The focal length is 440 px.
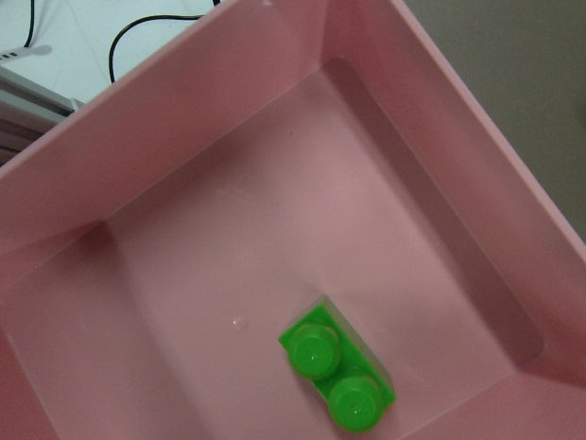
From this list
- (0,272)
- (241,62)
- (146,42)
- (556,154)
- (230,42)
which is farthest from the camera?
(146,42)

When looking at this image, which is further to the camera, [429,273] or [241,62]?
[429,273]

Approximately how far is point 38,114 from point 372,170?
194mm

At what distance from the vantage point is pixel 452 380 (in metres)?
0.260

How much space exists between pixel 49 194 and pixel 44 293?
0.104 meters

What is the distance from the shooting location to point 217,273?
0.286m

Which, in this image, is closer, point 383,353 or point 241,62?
point 241,62

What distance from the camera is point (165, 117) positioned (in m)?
0.234

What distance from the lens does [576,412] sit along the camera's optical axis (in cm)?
19.7

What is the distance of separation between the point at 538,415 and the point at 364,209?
0.460 ft

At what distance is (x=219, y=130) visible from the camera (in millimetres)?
280

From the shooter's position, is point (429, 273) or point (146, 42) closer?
point (429, 273)

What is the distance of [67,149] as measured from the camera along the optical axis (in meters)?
0.211

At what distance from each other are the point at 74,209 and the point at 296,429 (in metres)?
0.191

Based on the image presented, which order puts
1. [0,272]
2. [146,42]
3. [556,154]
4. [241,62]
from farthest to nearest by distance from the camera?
[146,42] → [0,272] → [556,154] → [241,62]

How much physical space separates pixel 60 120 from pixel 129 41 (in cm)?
20.7

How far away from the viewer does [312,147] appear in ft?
0.920

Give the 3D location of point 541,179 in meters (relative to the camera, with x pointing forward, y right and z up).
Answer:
(0.260, 0.149, 0.024)

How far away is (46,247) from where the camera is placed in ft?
0.952

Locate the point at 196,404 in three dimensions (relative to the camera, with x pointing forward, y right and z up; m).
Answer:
(0.283, -0.062, -0.119)

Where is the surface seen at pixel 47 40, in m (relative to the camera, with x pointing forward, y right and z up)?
(0.441, -0.248, 0.182)

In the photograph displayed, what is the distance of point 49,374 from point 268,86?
244mm

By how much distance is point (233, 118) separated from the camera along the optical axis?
27.8 cm
